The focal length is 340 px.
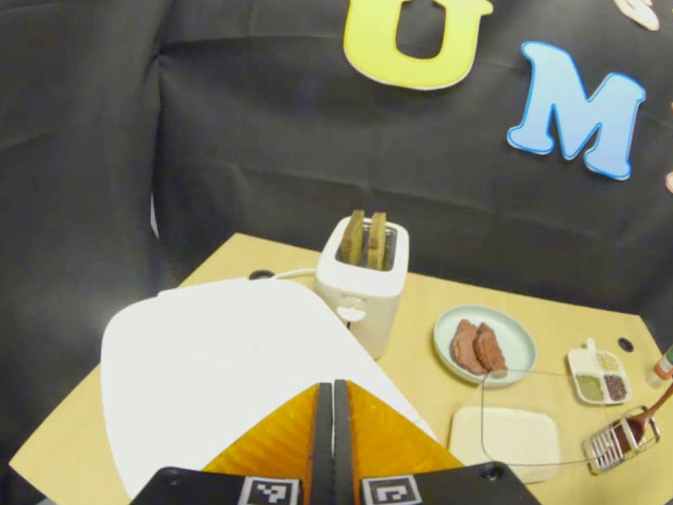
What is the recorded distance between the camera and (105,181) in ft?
2.306

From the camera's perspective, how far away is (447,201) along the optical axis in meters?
0.767

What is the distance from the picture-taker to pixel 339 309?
1.633 ft

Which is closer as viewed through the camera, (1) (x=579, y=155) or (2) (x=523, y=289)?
(1) (x=579, y=155)

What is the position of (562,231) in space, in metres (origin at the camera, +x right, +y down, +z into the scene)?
(0.583, -0.054, 0.708)

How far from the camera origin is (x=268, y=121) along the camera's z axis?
755mm

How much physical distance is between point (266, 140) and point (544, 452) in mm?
968

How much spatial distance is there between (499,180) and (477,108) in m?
0.199

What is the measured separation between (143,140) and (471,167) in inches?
34.61

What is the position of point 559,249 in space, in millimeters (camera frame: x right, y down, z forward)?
(592, -3, 730)

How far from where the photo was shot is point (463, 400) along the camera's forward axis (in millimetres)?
497

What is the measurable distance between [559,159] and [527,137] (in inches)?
4.01

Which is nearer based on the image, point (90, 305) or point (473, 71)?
point (473, 71)

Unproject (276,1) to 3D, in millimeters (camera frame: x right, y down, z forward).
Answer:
(-146, -717, 592)

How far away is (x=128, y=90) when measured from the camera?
2.133 feet

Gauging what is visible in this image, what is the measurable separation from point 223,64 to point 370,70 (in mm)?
383

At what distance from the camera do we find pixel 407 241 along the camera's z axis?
62.5 cm

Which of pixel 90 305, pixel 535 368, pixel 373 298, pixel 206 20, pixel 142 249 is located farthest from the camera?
pixel 142 249

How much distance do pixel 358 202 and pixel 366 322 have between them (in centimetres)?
40.4

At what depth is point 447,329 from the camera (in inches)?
25.46

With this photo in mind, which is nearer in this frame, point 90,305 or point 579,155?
point 579,155

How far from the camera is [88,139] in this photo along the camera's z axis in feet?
1.981

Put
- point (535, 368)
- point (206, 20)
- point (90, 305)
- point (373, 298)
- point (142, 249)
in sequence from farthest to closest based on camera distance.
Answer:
point (142, 249) → point (90, 305) → point (206, 20) → point (535, 368) → point (373, 298)
